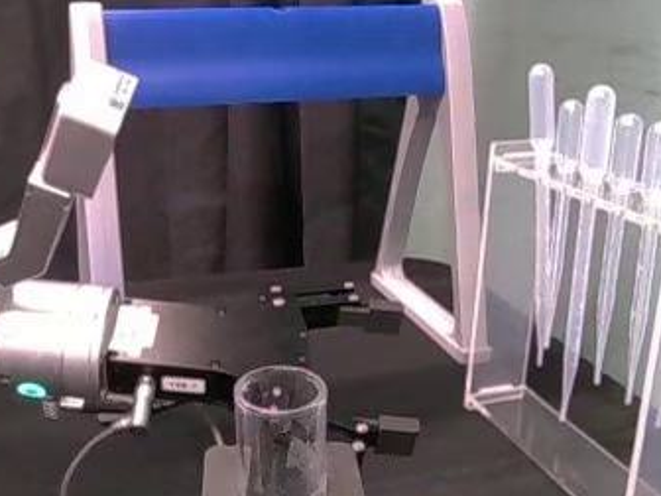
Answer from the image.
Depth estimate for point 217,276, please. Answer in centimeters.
Approx. 77.4 centimeters.
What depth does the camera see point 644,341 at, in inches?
Approx. 18.2 inches.
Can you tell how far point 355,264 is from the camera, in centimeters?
Approx. 81.9 centimeters.
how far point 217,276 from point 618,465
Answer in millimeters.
Approx. 407 millimeters.
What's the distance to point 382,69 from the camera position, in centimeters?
Approx. 58.3 centimeters.
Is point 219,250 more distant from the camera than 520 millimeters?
Yep.
